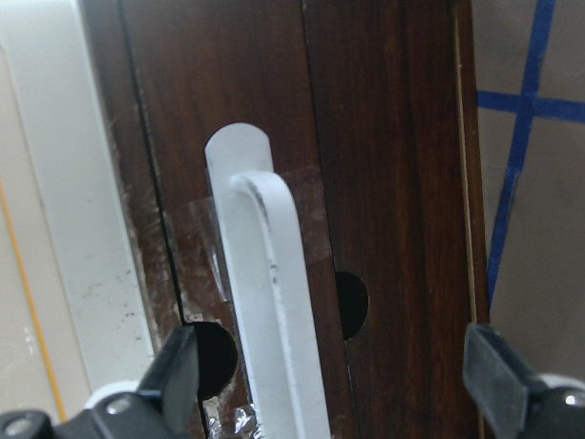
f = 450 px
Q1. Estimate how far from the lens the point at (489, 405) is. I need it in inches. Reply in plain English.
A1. 4.9 inches from the camera.

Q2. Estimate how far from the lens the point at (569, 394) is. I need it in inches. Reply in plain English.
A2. 3.8 inches from the camera.

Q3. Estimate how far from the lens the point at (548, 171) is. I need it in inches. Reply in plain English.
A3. 9.3 inches from the camera.

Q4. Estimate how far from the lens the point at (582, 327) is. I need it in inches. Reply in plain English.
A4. 9.5 inches from the camera.

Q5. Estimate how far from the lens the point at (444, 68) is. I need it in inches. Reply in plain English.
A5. 9.8 inches from the camera.

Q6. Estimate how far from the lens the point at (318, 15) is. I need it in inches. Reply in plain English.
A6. 8.3 inches from the camera.

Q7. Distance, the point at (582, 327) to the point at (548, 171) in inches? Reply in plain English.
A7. It comes to 3.4 inches.

